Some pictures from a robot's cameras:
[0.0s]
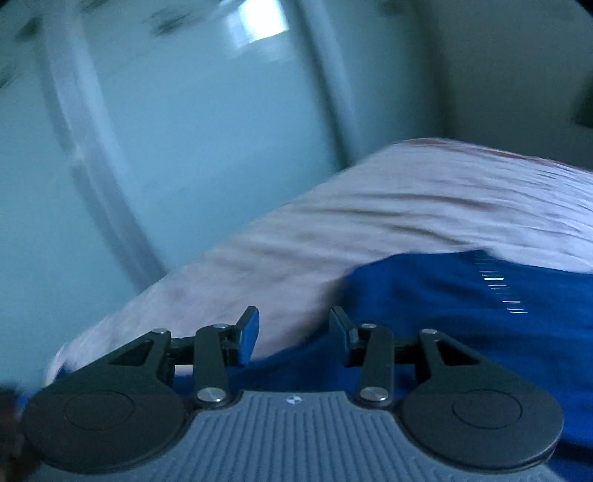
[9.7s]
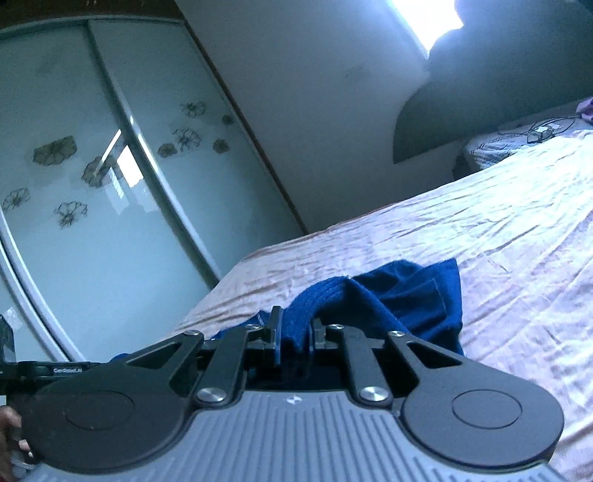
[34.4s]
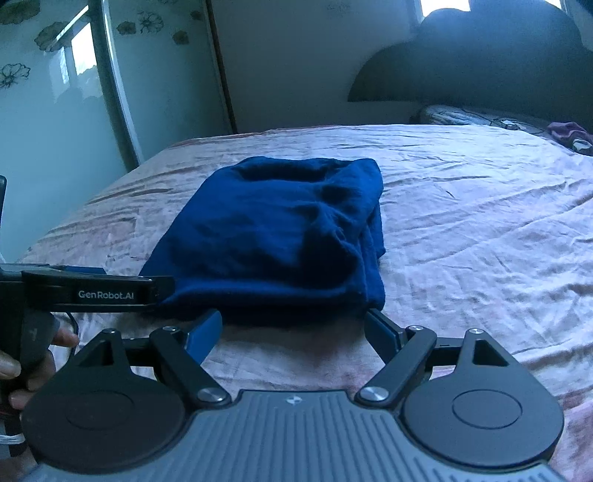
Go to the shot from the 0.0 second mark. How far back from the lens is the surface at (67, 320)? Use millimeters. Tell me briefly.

Depth: 552 mm.

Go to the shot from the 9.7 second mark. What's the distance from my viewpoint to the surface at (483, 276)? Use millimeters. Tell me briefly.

Its depth is about 293 mm.

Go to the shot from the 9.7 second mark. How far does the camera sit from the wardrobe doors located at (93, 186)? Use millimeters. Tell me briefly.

I'd say 865 mm.

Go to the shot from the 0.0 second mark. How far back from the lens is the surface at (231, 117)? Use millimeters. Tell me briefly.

689 mm, roughly.

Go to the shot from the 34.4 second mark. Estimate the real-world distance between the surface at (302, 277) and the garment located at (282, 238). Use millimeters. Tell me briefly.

I get 49 mm.

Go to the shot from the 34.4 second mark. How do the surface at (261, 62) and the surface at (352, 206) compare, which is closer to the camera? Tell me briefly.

Going with the surface at (352, 206).

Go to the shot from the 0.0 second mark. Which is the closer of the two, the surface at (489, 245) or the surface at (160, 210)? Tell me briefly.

The surface at (489, 245) is closer to the camera.

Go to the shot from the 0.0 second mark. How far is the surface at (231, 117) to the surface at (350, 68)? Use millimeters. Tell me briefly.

483 mm

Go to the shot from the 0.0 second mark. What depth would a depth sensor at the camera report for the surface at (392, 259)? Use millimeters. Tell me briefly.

Approximately 276 mm.

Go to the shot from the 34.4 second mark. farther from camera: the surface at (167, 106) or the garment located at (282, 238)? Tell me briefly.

That's the surface at (167, 106).

